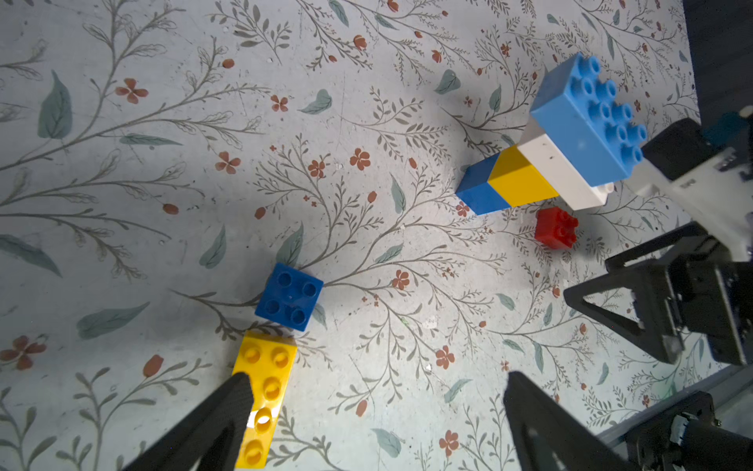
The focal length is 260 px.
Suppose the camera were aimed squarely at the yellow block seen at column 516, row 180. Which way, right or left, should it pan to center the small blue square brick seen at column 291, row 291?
left
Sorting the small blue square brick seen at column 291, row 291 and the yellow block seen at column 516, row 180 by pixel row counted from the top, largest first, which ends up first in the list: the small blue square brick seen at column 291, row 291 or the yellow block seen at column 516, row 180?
the small blue square brick
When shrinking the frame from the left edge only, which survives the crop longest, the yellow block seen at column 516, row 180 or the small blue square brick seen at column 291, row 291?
the yellow block
